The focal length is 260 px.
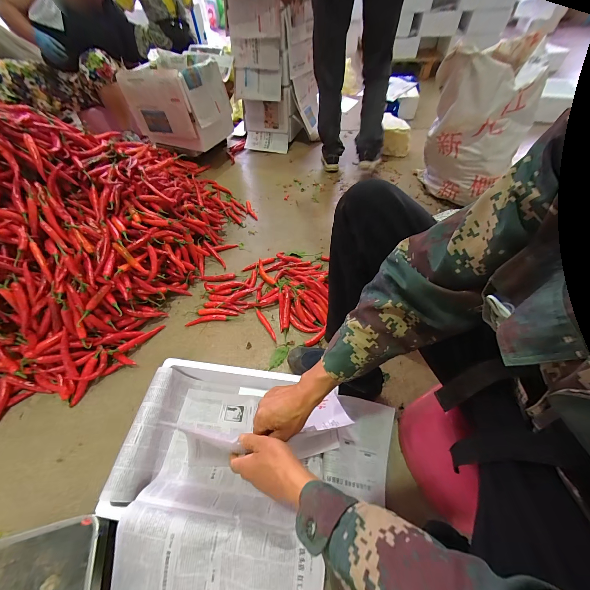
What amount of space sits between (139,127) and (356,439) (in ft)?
5.75

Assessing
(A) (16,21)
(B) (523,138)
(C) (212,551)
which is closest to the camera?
(C) (212,551)

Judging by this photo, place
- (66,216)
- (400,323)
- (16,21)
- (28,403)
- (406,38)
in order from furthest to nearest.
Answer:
(406,38), (16,21), (66,216), (28,403), (400,323)

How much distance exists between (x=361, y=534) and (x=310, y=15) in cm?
184.4

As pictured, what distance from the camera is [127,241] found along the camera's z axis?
0.79 metres

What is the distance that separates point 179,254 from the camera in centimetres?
90.7

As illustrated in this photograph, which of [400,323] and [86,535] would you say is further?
[86,535]

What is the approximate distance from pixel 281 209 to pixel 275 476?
1073mm

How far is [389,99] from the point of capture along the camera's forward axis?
1.57m

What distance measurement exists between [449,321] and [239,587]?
0.57m

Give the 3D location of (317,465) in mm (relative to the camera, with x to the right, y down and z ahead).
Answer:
(49, 375, 565)

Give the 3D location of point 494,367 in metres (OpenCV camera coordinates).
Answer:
(0.252, 0.092, 0.326)

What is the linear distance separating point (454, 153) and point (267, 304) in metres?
0.92

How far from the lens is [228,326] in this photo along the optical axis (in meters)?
0.85

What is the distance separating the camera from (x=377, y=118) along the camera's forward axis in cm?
111.8

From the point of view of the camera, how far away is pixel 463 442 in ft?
1.15

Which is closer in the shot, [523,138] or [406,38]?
[523,138]

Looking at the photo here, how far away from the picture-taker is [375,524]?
256mm

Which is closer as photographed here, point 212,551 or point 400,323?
point 400,323

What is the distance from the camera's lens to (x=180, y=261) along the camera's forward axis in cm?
87.8

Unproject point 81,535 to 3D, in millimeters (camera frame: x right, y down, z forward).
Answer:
(-397, 448, 478)

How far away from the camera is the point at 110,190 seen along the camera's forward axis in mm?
837

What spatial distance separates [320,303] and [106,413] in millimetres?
678
